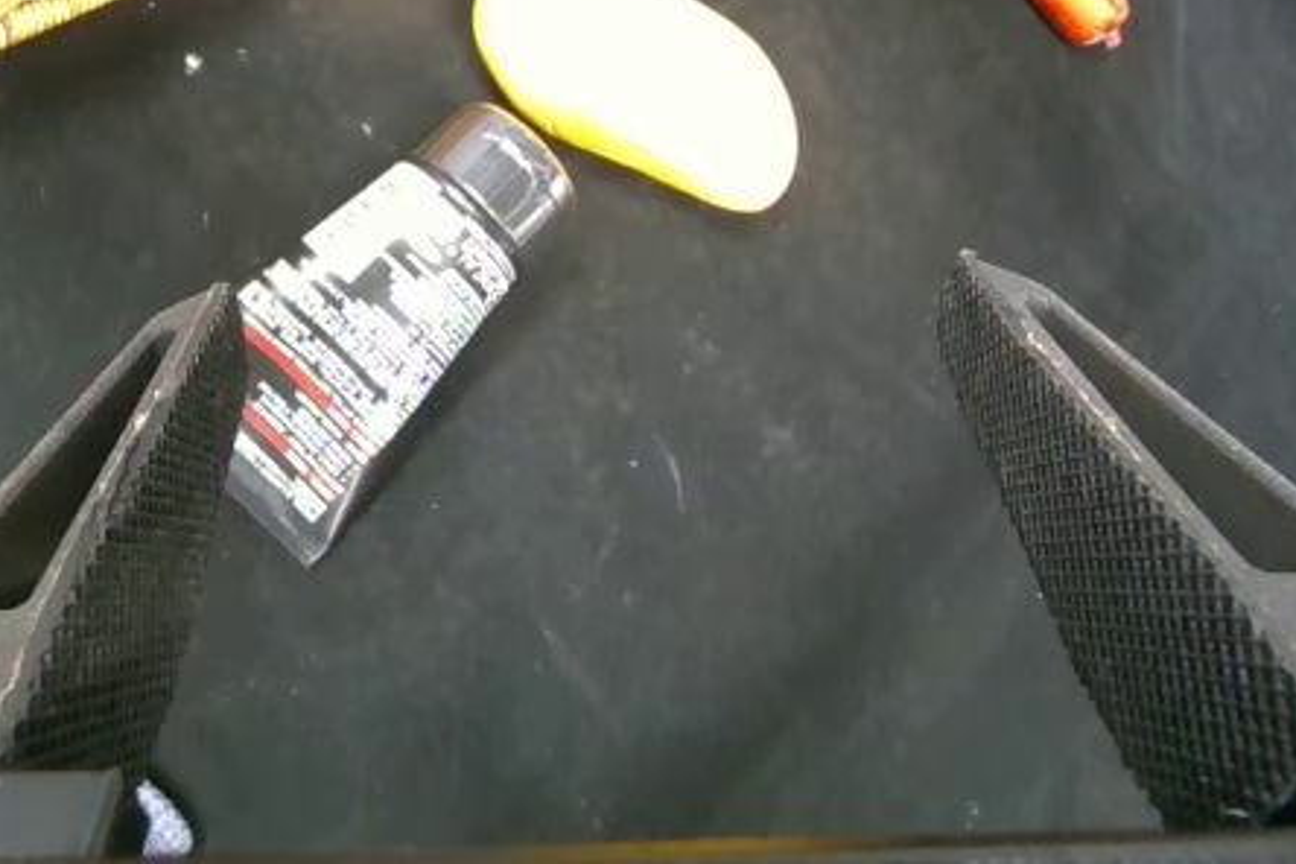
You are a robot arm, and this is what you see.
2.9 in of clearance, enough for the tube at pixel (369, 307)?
Yes
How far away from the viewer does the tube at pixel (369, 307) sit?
About 0.258 m
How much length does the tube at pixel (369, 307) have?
About 0.131 m
